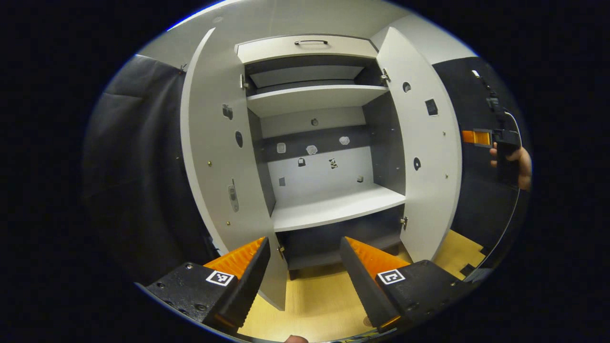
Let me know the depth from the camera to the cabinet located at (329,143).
about 66.4 cm

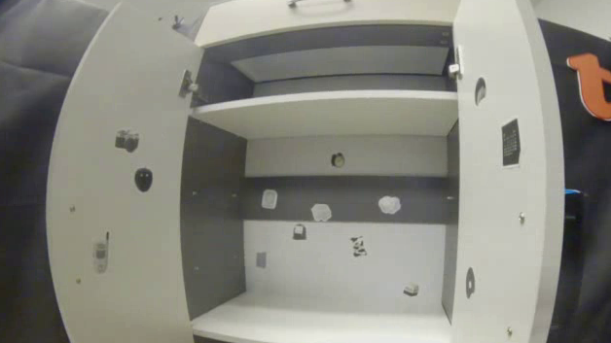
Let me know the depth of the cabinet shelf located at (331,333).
about 49.6 cm

